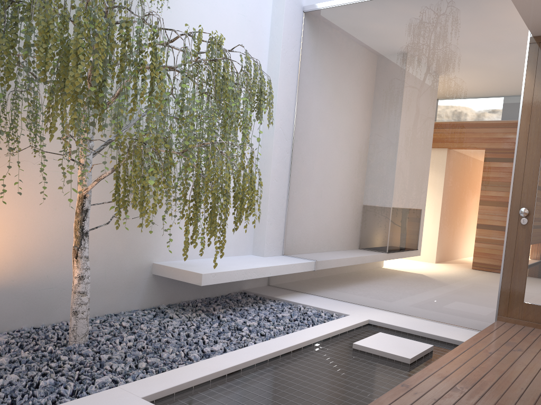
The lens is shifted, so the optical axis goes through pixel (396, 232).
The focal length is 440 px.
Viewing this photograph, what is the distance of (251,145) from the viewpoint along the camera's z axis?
3.13m

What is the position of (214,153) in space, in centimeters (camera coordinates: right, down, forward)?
(-111, -48, 270)

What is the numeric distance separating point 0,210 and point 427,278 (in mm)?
3313

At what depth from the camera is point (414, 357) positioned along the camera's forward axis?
3.23m

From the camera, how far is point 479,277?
402 cm

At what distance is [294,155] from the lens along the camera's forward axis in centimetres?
509

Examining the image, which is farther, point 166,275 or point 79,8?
point 166,275

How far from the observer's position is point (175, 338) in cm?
328

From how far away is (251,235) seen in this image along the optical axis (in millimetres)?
4987

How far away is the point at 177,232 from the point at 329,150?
1.72 m

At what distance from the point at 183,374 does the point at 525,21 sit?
345 cm

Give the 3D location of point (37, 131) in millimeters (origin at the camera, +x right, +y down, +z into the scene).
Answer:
(-2045, -574, 2522)

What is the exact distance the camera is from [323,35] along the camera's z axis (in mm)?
4881

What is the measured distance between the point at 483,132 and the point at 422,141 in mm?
606

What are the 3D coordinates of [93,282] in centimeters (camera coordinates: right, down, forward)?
(-244, 41, 359)

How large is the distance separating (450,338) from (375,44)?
9.93 ft

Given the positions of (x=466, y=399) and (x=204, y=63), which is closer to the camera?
(x=466, y=399)

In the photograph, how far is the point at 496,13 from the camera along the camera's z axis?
155 inches

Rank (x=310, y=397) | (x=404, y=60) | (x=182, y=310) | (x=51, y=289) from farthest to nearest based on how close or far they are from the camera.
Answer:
(x=404, y=60) > (x=182, y=310) > (x=51, y=289) > (x=310, y=397)

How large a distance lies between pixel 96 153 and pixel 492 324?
128 inches

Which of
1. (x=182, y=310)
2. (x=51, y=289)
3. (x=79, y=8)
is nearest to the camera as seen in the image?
(x=79, y=8)

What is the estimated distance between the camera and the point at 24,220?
3.14m

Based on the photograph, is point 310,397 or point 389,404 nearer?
point 389,404
